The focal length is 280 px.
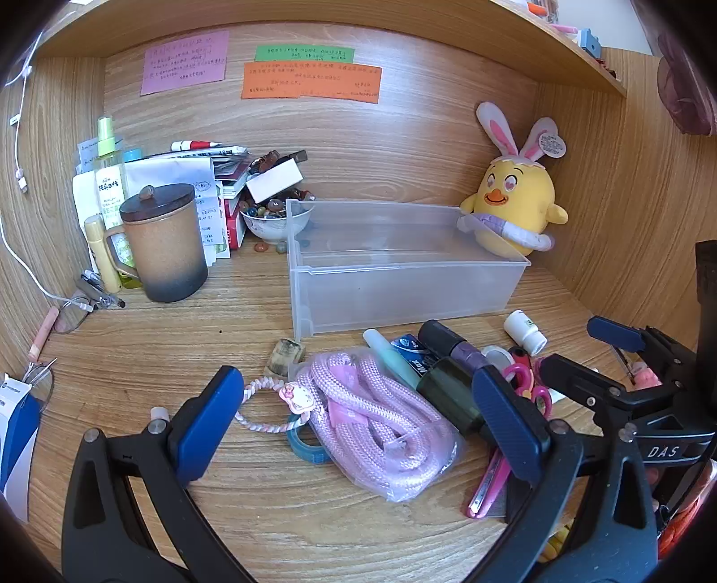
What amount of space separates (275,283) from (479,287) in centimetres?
22.7

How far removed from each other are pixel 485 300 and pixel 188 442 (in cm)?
29.9

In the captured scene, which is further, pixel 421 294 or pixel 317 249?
pixel 317 249

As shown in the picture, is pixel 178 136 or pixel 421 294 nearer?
pixel 421 294

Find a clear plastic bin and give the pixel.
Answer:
(403, 287)

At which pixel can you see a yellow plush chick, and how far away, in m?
(515, 202), 0.358 m

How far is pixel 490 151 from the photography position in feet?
1.43

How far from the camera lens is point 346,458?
0.13m

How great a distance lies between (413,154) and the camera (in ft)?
1.38

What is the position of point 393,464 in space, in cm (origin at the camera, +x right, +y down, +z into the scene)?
(1.8, 9.3, 12.6)

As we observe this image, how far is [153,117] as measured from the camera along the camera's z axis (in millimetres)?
275

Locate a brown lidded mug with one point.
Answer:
(165, 242)

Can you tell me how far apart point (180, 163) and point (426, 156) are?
0.38 metres

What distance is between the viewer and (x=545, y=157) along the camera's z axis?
385mm

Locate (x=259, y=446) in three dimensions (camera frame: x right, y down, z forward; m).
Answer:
(-0.068, 0.107, 0.159)

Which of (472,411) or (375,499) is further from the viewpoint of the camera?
(472,411)

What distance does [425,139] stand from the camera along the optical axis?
1.337 ft

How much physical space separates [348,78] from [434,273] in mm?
326

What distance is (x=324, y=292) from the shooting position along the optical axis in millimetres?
218

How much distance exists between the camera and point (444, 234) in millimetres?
404
